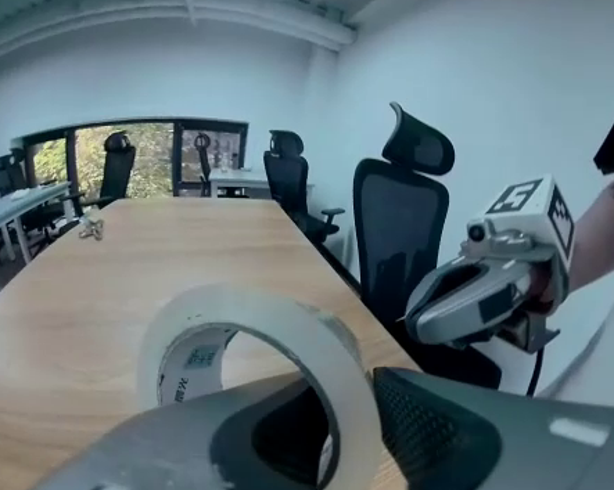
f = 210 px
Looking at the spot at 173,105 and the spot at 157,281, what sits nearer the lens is the spot at 157,281.
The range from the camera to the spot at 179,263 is 45.0 centimeters.
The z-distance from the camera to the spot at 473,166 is 76.8 centimeters.
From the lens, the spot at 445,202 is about 63.7 centimeters away.
